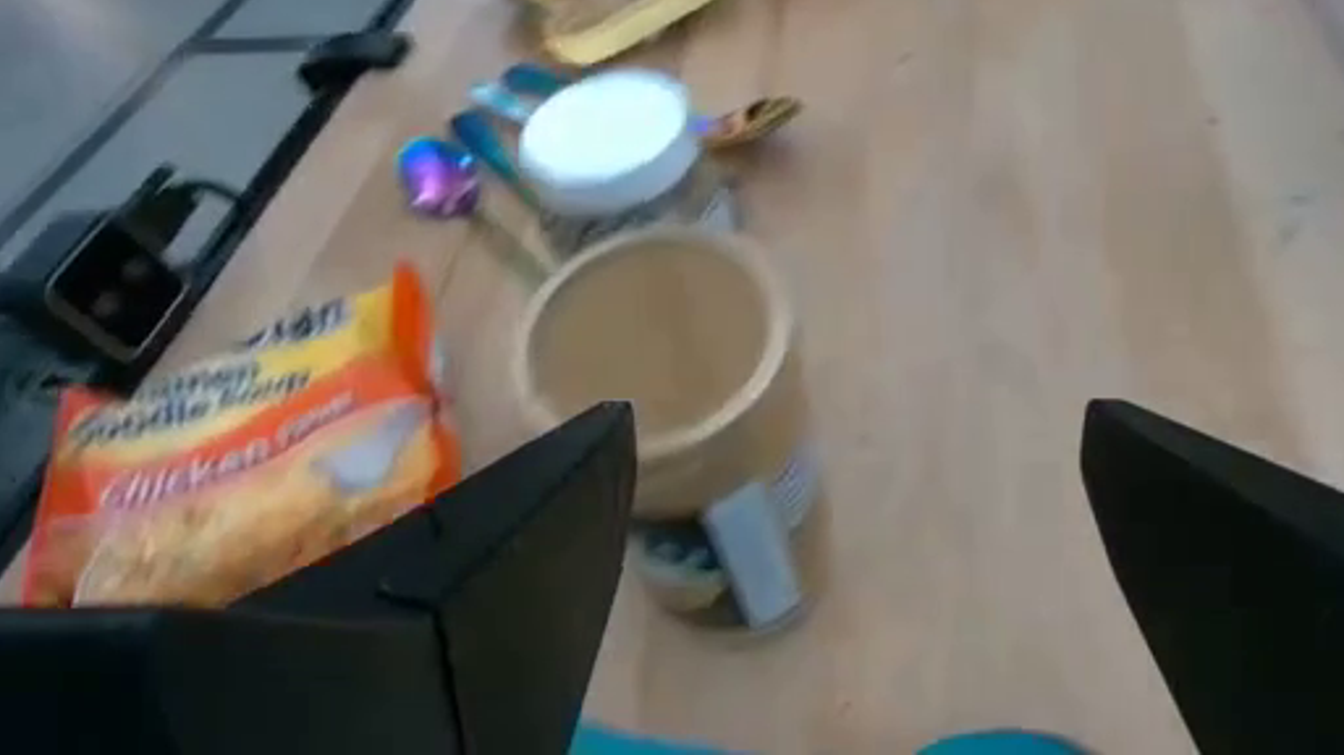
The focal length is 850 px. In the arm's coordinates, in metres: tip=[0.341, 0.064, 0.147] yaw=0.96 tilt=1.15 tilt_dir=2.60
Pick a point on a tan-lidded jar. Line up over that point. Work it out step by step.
Tan-lidded jar: at (653, 347)
Where the gripper would land: below the image
Gap right in the image ≈ -0.046 m
Gap up in the image ≈ 0.061 m
Image right, in the arm's axes = (cos(yaw), sin(yaw)) = (cos(0.96), sin(0.96)) = (0.574, 0.819)
Image up, in the arm's axes = (-sin(yaw), cos(yaw)) = (-0.819, 0.574)
Move = gap right × image right + gap up × image up = -0.046 × (0.574, 0.819) + 0.061 × (-0.819, 0.574) = (-0.076, -0.003) m
Goal = tip + move = (0.341, 0.064) + (-0.076, -0.003) = (0.265, 0.061) m
Length of the move = √((-0.076)² + (-0.003)²) = 0.076 m
Lined up before the move (within 0.02 m)? 0.076 ≥ 0.02, so no
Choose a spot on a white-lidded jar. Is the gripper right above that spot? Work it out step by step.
White-lidded jar: at (609, 132)
Where the gripper would land: below the image
Gap right in the image ≈ -0.059 m
Gap up in the image ≈ 0.120 m
Image right, in the arm's axes = (cos(yaw), sin(yaw)) = (cos(0.96), sin(0.96)) = (0.574, 0.819)
Image up, in the arm's axes = (-sin(yaw), cos(yaw)) = (-0.819, 0.574)
Move = gap right × image right + gap up × image up = -0.059 × (0.574, 0.819) + 0.120 × (-0.819, 0.574) = (-0.132, 0.021) m
Goal = tip + move = (0.341, 0.064) + (-0.132, 0.021) = (0.209, 0.085) m
Length of the move = √((-0.132)² + 0.021²) = 0.134 m
Lined up (within 0.02 m)? 0.134 ≥ 0.02, so no
